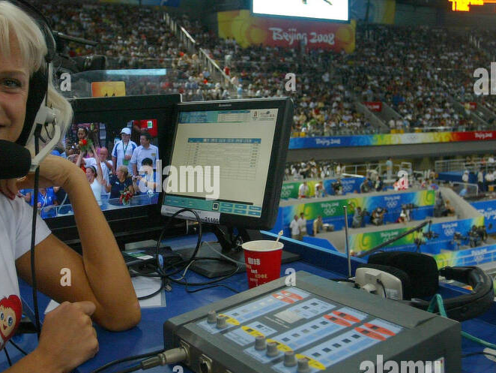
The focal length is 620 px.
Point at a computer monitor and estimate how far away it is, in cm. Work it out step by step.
Location: (228, 170)
Edges: (207, 273), (241, 100)
Size in pixels = √((241 − 207)² + (273 − 100)²) = 176 px
Physical size ≈ 40.6 cm
Distance = focal length × physical size / size in pixels = 620 × 40.6 / 176 = 143.0 cm
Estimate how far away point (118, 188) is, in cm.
154.6
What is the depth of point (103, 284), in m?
1.104
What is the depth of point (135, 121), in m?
1.526
